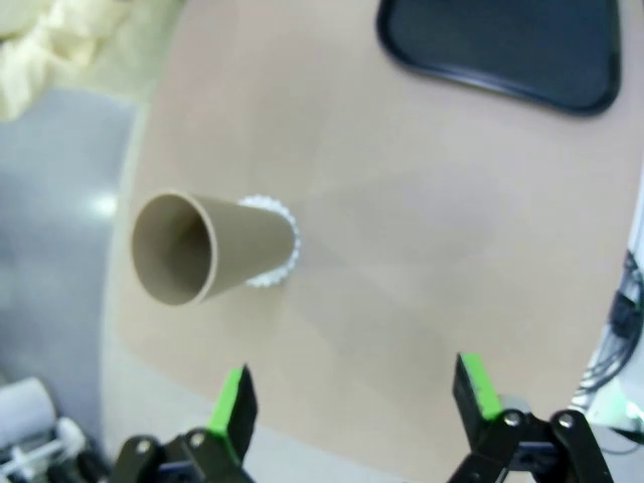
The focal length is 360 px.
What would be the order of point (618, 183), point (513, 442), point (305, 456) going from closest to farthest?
1. point (513, 442)
2. point (618, 183)
3. point (305, 456)

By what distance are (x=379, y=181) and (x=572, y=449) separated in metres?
0.27

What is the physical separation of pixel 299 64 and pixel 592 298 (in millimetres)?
355

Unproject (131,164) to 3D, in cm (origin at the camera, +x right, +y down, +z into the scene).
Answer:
(-22.2, -10.3, 39.7)

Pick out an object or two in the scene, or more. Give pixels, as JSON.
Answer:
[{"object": "tan-brown cup", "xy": [217, 256]}]

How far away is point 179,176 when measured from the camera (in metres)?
0.38

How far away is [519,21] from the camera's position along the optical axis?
237mm

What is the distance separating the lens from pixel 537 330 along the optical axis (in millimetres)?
285

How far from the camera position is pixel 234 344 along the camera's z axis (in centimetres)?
37.8

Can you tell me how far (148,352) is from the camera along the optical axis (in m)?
0.41

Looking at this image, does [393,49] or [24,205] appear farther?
[24,205]

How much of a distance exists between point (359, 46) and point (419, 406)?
35.3 centimetres

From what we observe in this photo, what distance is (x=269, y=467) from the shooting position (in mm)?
393

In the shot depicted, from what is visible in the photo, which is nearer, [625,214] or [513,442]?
[513,442]

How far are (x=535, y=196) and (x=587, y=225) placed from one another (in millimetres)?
61

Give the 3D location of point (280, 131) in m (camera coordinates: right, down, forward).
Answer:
(-0.033, -0.113, 0.337)

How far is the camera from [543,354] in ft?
0.93

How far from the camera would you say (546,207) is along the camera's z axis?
0.894 feet
